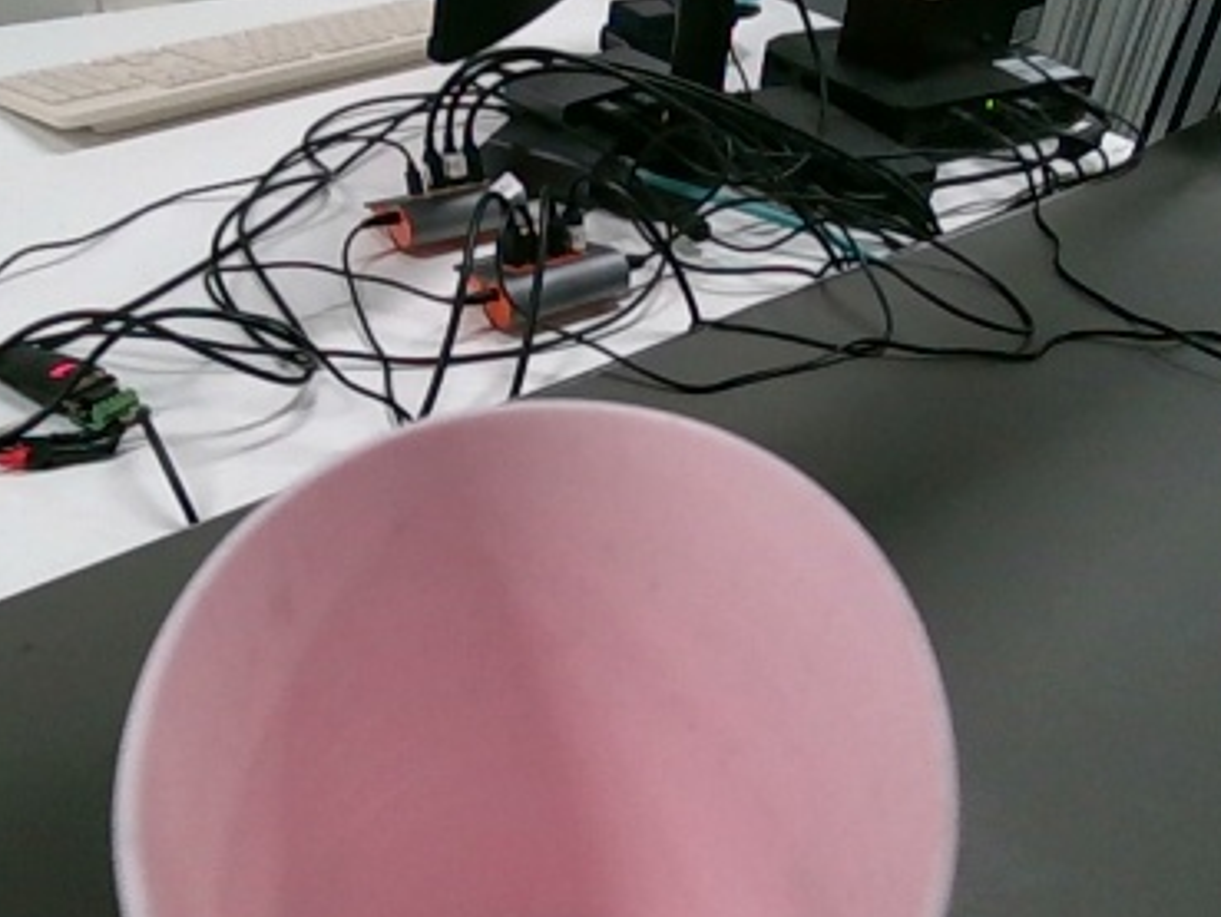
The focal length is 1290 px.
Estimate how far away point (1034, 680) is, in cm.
57.8
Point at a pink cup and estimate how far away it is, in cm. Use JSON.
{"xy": [537, 796], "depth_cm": 18.0}
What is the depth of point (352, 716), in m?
0.153
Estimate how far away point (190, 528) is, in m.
0.600
